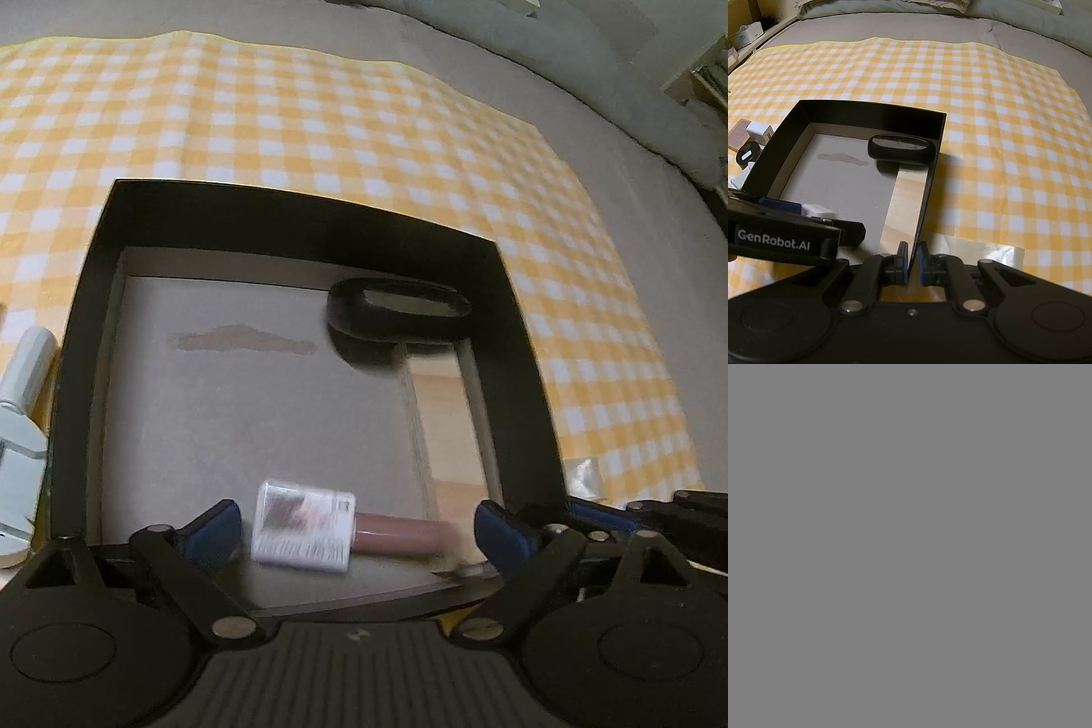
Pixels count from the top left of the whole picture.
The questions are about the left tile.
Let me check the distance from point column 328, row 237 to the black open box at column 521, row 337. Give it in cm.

Straight line: 10.5 centimetres.

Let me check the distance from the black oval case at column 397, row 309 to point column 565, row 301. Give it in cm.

Straight line: 20.7 centimetres.

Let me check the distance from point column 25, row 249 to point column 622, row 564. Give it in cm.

Straight line: 28.3 centimetres.

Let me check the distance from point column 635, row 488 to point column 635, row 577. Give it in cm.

Straight line: 28.0 centimetres.

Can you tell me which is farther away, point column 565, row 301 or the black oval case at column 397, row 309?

Point column 565, row 301 is further.

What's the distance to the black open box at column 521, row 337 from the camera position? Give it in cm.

The depth is 19.2 centimetres.

